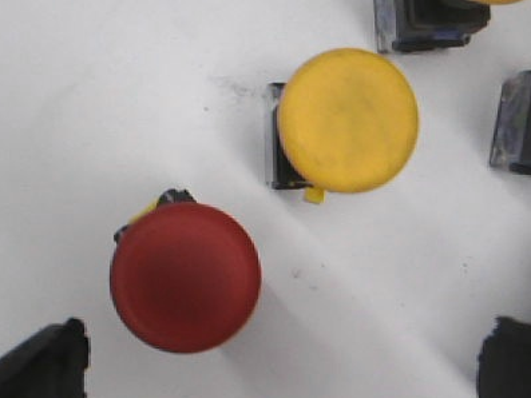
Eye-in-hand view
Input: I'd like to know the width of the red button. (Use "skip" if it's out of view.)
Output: 3.8 cm
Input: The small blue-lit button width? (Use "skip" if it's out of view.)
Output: skip
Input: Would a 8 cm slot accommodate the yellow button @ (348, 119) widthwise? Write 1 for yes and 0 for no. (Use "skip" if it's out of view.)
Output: 1
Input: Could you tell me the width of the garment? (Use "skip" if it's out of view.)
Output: skip
